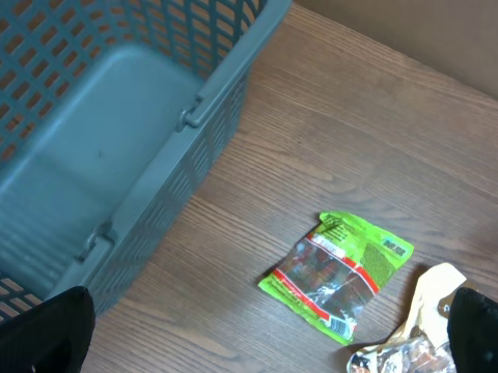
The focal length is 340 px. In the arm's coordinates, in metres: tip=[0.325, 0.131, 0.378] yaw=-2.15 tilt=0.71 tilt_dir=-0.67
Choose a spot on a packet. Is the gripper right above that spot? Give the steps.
Packet: at (343, 260)
Going straight down, the gripper lands at: (242, 280)
Gap right in the picture ≈ 0.131 m
Gap up in the picture ≈ 0.027 m
Picture right, in the arm's axes = (cos(yaw), sin(yaw)) = (cos(-2.15), sin(-2.15)) = (-0.547, -0.837)
Picture up, in the arm's axes = (-sin(yaw), cos(yaw)) = (0.837, -0.547)
Move = gap right × picture right + gap up × picture up = 0.131 × (-0.547, -0.837) + 0.027 × (0.837, -0.547) = (-0.049, -0.124) m
New position = tip + move = (0.325, 0.131) + (-0.049, -0.124) = (0.276, 0.007) m
Length of the move = √((-0.049)² + (-0.124)²) = 0.133 m
Lined up (within 0.02 m)? 0.133 ≥ 0.02, so no
